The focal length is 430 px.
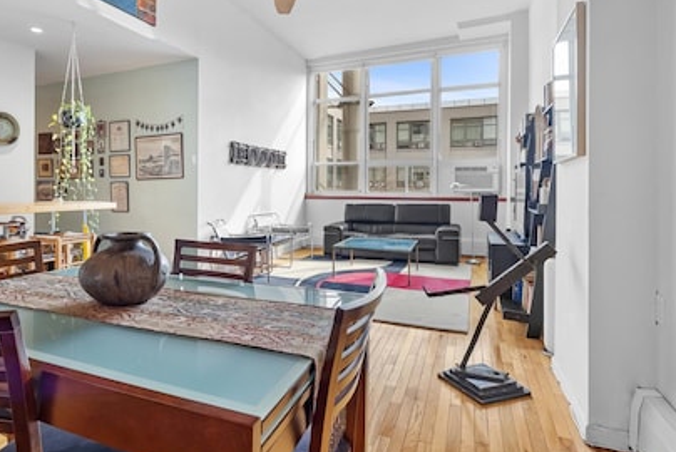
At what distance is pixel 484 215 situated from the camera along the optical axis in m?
2.67

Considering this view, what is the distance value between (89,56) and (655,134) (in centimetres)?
513

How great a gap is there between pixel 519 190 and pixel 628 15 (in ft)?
12.4

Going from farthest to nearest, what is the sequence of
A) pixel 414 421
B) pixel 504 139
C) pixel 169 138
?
1. pixel 504 139
2. pixel 169 138
3. pixel 414 421

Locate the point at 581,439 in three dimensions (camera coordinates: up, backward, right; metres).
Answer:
(-0.92, -2.15, 1.05)

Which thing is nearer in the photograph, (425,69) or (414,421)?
(414,421)

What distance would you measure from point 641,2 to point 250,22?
5093mm

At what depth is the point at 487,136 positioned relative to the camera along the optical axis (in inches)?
290

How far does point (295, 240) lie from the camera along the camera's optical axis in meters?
7.24

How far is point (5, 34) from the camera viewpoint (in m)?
3.81

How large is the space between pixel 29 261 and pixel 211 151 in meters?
3.49

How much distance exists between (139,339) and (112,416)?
274 millimetres

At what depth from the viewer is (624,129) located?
6.38ft

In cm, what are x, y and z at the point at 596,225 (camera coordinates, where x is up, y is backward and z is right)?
(2, -200, 108)

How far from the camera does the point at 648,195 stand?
195cm

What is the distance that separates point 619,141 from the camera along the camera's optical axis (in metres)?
1.95

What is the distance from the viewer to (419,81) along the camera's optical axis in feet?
24.8

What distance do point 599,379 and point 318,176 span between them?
648 cm

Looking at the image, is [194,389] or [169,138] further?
[169,138]

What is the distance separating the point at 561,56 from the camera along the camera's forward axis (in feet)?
8.51

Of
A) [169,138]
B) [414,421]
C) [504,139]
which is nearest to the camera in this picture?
[414,421]

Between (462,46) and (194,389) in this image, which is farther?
(462,46)

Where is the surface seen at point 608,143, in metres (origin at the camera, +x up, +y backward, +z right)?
(0.36, -1.96, 1.13)
